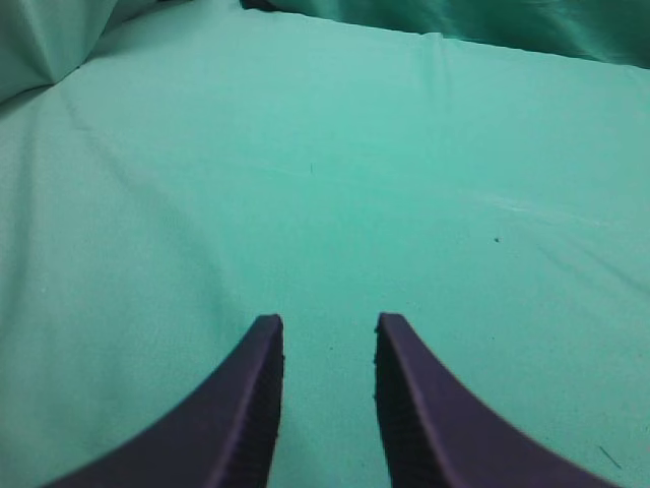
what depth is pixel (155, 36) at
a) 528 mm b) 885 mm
a) 528 mm

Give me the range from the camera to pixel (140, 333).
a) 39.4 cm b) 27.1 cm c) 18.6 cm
b) 27.1 cm

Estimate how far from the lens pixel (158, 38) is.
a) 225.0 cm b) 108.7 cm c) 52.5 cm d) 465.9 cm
c) 52.5 cm

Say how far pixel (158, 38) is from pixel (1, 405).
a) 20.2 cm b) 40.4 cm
b) 40.4 cm

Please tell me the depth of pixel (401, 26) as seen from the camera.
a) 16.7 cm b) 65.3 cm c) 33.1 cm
b) 65.3 cm

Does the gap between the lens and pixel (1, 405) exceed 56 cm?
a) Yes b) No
b) No

